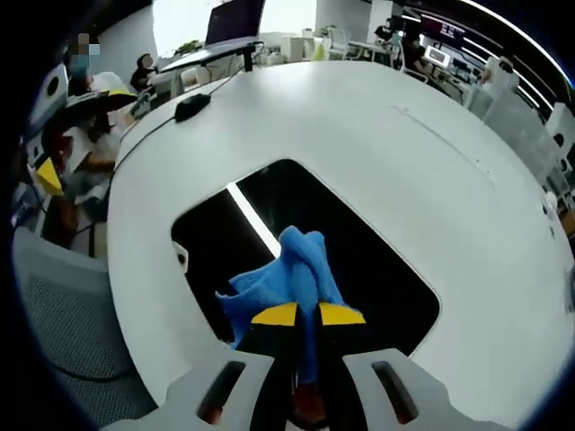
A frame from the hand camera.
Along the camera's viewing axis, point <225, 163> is 21.4 cm out.
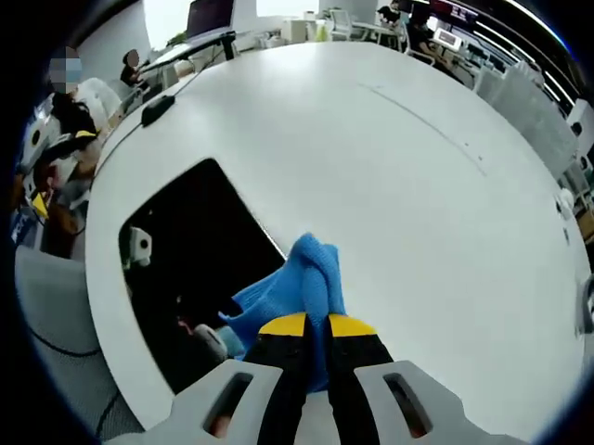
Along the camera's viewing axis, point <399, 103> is 27.1 cm out.
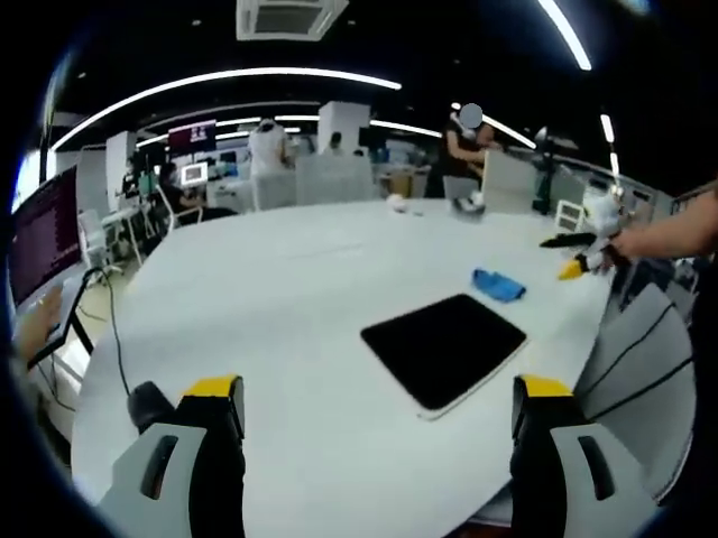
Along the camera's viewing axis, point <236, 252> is 57.0 cm out.
